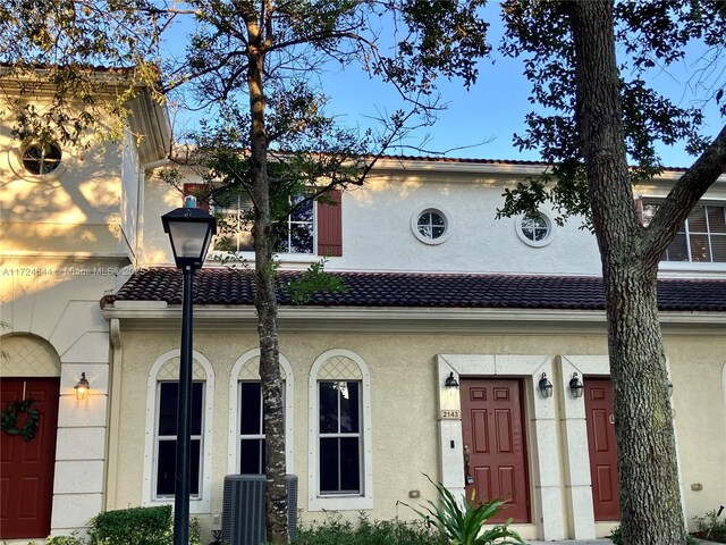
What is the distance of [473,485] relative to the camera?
9.75 meters

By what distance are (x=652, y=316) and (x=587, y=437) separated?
4.64 m

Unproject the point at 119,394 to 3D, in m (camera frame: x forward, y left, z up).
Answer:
(8.95, 3.33, -1.67)

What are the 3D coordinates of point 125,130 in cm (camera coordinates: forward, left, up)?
(969, 352, 211)

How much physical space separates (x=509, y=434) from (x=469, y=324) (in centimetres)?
181

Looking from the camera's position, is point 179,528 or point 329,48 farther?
point 329,48

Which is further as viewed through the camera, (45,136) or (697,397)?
(697,397)

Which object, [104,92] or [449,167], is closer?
[104,92]

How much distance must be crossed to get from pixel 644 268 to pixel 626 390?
1.11 meters

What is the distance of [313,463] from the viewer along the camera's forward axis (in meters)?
9.22

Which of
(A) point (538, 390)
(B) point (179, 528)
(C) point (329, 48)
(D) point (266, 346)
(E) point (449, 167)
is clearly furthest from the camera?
(E) point (449, 167)

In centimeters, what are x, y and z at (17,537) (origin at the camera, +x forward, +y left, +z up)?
(837, 442, -339)

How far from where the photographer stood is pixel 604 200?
6.27 m

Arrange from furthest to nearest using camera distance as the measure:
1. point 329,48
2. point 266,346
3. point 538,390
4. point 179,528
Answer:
point 538,390 > point 329,48 > point 266,346 > point 179,528

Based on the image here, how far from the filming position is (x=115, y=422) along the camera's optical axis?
29.0 ft

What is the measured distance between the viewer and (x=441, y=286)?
10688 mm

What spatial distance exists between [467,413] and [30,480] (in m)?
6.14

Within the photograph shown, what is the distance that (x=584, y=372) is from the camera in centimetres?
1005

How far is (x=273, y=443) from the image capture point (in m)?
6.37

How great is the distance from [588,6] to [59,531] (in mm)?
8669

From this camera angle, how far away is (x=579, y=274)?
12.3 m

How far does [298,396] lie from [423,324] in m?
2.12

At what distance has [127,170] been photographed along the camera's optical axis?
9859mm
